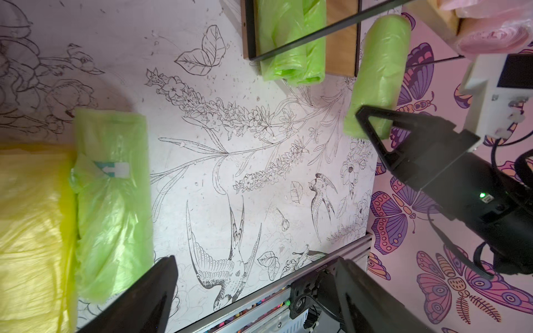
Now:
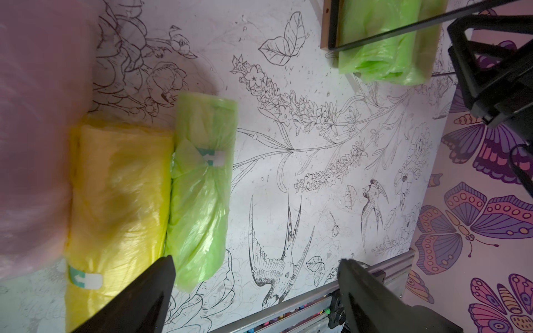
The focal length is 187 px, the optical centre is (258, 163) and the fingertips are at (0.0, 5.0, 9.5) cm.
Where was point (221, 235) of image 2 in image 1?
[139, 243]
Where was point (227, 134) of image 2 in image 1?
[127, 146]
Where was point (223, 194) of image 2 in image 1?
[132, 203]
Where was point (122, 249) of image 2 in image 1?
[13, 270]
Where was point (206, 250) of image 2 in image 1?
[118, 260]
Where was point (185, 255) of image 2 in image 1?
[93, 268]
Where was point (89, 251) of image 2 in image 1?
out of view
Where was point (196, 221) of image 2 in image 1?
[101, 233]
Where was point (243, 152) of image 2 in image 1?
[171, 160]
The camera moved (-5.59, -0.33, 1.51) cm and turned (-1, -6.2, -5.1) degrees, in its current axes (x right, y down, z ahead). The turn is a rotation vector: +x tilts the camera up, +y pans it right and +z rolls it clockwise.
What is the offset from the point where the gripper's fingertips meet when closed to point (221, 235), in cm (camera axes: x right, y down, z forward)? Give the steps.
Same point in image 1: (139, 243)
Lens distortion: small
Corrected for the turn = (139, 243) rotated by (1, 6.2, 5.1) degrees = (160, 225)
Parallax in x = 160 - 221 = -61 px
Pixels from centre = 160 - 258 = -98 px
Depth = (focal length * move right - pixels from centre * move ahead) / parallax = (187 * (-5.59) - (-98) * 1.51) / (-61) = (-1045.33 - (-147.98)) / (-61) = -897.35 / (-61) = 14.7 cm
Right of the camera ≈ -2.9 cm
Down from the camera ≈ 5.4 cm
Offset = (right, down, depth) - fingertips = (-2.9, 5.4, 14.7) - (0.0, 5.0, 9.5) = (-2.9, 0.4, 5.2) cm
Between the fingers? no
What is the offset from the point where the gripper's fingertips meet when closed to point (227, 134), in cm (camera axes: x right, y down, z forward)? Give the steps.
Same point in image 1: (127, 146)
Lens distortion: small
Corrected for the turn = (127, 146) rotated by (1, 6.2, 5.1) degrees = (157, 134)
Parallax in x = 157 - 227 = -70 px
Pixels from centre = 157 - 258 = -101 px
Depth = (focal length * move right - pixels from centre * move ahead) / parallax = (187 * (-5.59) - (-101) * 1.51) / (-70) = (-1045.33 - (-152.51)) / (-70) = -892.82 / (-70) = 12.8 cm
Right of the camera = (x - centre x) * depth / focal length = (227 - 258) * 12.8 / 187 = -2.1 cm
Down from the camera = (y - centre y) * depth / focal length = (134 - 163) * 12.8 / 187 = -2.0 cm
Offset = (right, down, depth) - fingertips = (-2.1, -2.0, 12.8) - (0.0, 5.0, 9.5) = (-2.1, -7.0, 3.3) cm
Between the fingers? no
